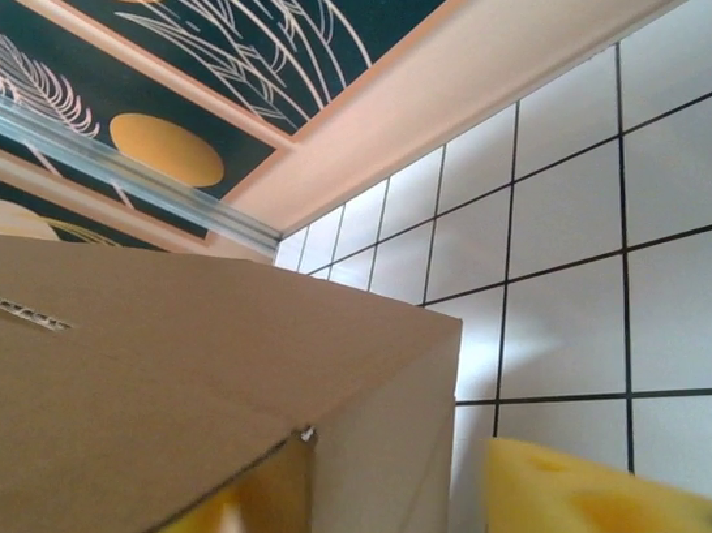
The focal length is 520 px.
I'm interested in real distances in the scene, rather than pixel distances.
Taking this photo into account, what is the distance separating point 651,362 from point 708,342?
0.033 m

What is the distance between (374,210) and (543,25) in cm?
28.2

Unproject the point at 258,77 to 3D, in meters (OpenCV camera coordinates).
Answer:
(-0.114, -0.222, 0.607)

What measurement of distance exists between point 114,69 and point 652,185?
611 millimetres

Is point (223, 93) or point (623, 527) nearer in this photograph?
point (623, 527)

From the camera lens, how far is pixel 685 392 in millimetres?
289

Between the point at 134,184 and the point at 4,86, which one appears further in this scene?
the point at 134,184

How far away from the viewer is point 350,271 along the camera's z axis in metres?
0.656

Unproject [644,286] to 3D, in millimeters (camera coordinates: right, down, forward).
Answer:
(185, 13, 333)

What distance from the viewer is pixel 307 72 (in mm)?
586

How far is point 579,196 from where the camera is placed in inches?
15.96

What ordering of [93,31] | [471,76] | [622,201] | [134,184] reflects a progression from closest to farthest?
1. [622,201]
2. [471,76]
3. [93,31]
4. [134,184]

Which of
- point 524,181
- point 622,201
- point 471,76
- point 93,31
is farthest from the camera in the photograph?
point 93,31

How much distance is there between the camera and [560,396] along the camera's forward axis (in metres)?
0.350

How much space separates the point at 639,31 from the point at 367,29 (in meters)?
0.243

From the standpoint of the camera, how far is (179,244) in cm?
87.2

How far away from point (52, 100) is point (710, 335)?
31.94 inches

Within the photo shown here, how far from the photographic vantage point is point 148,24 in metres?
0.565

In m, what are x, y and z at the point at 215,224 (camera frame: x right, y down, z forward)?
(-0.247, -0.073, 0.902)

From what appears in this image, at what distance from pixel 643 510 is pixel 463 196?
472 mm

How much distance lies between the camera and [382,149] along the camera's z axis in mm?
677

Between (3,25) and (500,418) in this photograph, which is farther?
(3,25)

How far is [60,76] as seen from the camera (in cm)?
66.9
